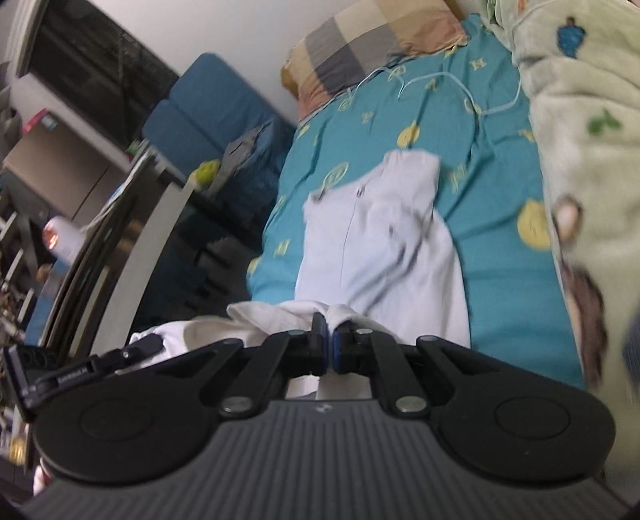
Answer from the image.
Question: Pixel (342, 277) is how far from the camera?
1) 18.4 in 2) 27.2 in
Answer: 1

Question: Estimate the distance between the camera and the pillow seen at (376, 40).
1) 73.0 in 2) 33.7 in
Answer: 2

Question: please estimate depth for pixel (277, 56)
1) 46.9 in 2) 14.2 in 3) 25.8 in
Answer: 1

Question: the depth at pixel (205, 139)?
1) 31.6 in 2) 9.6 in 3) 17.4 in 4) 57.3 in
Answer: 4

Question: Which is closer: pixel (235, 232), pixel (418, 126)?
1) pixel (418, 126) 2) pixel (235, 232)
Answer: 1

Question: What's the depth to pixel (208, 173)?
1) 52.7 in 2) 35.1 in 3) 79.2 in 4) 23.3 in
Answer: 1

